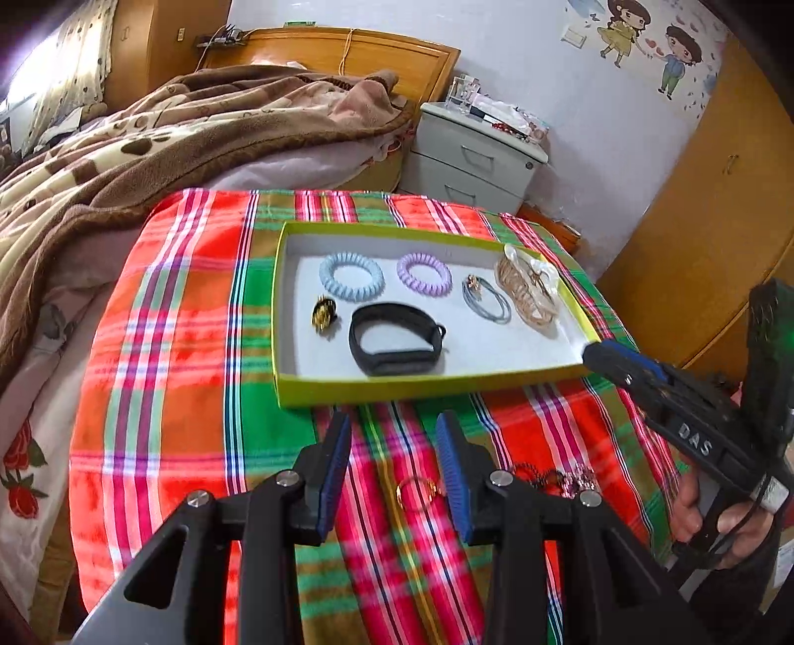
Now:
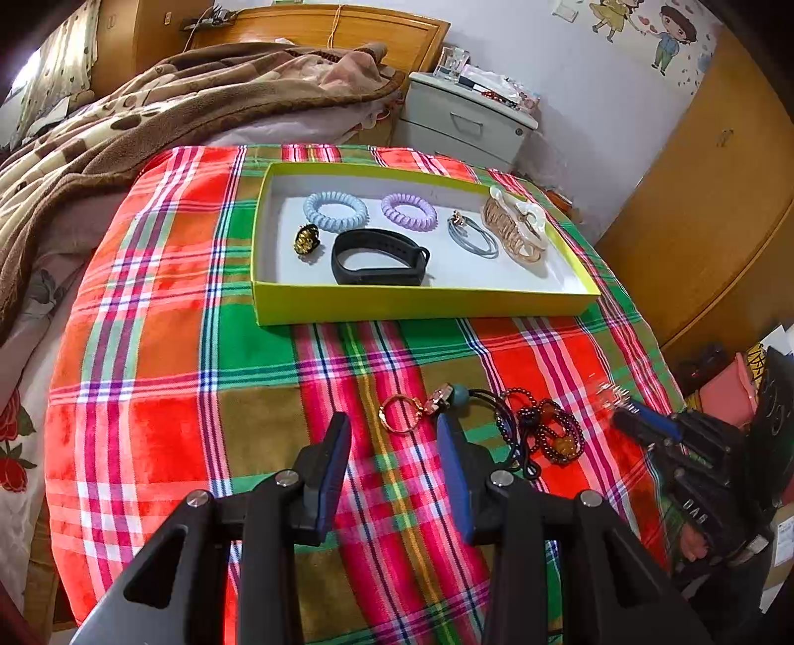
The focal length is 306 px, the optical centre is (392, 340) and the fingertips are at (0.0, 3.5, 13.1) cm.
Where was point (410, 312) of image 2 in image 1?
[426, 392]
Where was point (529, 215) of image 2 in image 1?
[543, 274]
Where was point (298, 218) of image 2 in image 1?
[315, 284]
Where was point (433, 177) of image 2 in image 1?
[448, 236]
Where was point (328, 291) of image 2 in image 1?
[350, 382]
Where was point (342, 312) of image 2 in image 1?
[361, 395]
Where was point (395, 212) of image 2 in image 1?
[411, 277]
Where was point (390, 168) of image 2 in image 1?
[406, 224]
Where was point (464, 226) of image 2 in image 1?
[478, 289]
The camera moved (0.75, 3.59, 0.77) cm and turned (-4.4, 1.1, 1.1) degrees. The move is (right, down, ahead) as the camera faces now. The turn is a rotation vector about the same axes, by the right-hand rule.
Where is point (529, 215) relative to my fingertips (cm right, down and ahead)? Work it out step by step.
Same point in image 1: (543, 274)
Lens distortion: too large to triangulate
Depth: about 27.0 cm
Right of the camera: about 14.0 cm
Down from the camera: about -12.8 cm
Offset = (right, down, depth) - fingertips = (14.0, -12.8, 27.0) - (0.0, 3.5, 13.1) = (14.0, -16.3, 13.9) cm
Between the fingers? no
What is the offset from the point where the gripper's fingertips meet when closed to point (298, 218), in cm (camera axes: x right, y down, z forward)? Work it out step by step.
Same point in image 1: (315, 284)
Lens distortion: too large to triangulate
Depth: about 22.0 cm
Right of the camera: about -7.4 cm
Down from the camera: about -9.7 cm
Offset = (right, down, depth) - fingertips = (-7.4, -9.7, 22.0) - (0.0, 3.5, 13.1) = (-7.4, -13.2, 8.9) cm
Between the fingers? no
